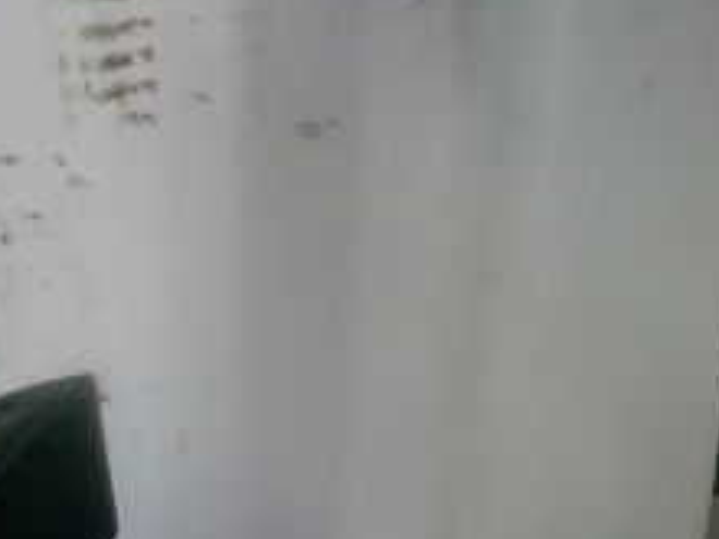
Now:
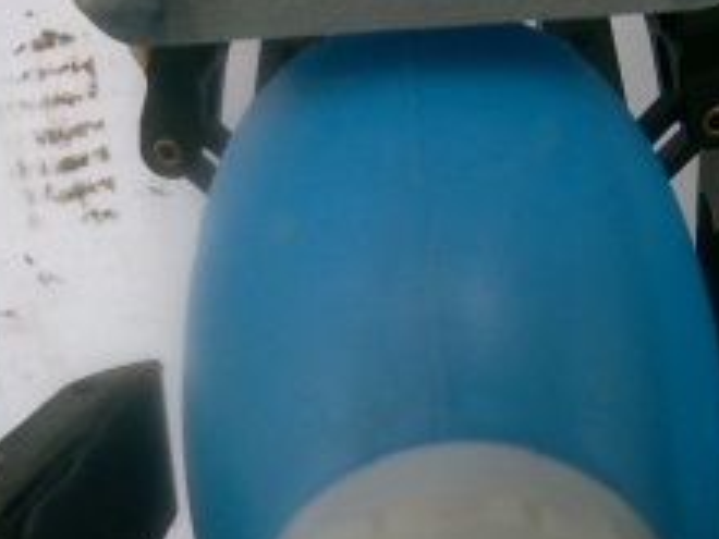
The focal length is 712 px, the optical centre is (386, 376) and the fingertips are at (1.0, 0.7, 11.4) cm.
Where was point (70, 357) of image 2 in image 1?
[92, 267]
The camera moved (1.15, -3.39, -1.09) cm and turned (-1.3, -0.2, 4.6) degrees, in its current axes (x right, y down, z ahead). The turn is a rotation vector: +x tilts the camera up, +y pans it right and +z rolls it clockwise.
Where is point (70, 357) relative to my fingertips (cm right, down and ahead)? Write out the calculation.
In image 1: (92, 267)
Lens distortion: small
Corrected for the turn = (92, 267) rotated by (1.3, 0.2, -4.6) degrees = (85, 275)
Shift in y = 275 - 357 = -82 px
Pixels from centre = 275 - 376 = -101 px
Depth = (focal length · move down - pixels from centre · move ahead) / shift = (712 · (-3.39) - (-101) · (-1.09)) / (-82) = (-2413.68 - 110.09) / (-82) = -2523.77 / (-82) = 30.8 cm
Right of the camera = (x - centre x) · depth / focal length = (70 - 386) · 30.8 / 712 = -13.7 cm
Down from the camera = (y - centre y) · depth / focal length = (357 - 376) · 30.8 / 712 = -0.8 cm
From the fingertips = (right, down, depth) - fingertips = (-13.7, -0.8, 30.8) - (1.0, 0.7, 11.4) = (-14.7, -1.5, 19.4) cm
Is that point where the fingertips would close? no
